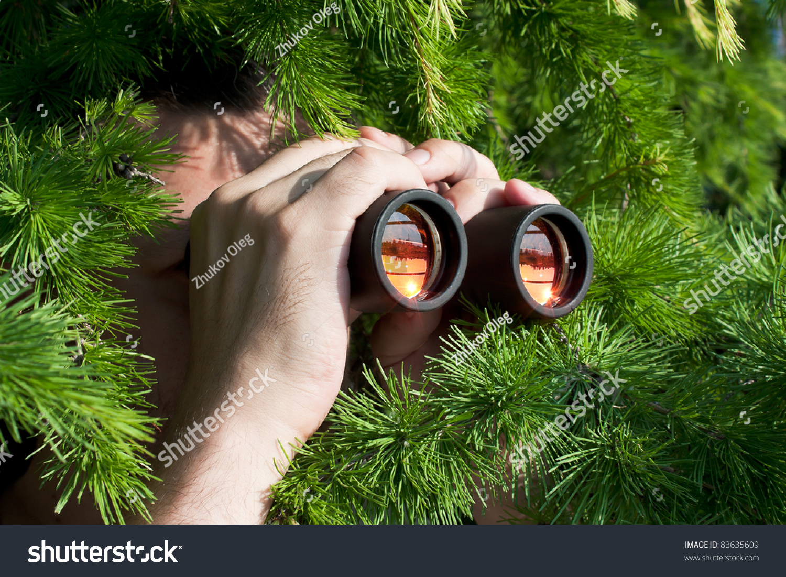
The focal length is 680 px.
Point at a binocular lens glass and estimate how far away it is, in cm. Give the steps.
Pixel: (410, 250)
Edge pixels: (408, 204), (412, 297)
Size in the image = sqrt((412 - 408)**2 + (297 - 204)**2) = 93 px
Real size ~ 4.7 cm
Depth = focal length * real size / size in the image = 680 * 4.7 / 93 = 34.4 cm
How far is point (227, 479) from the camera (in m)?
0.31
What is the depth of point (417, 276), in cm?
34.6
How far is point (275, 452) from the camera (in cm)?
32.7
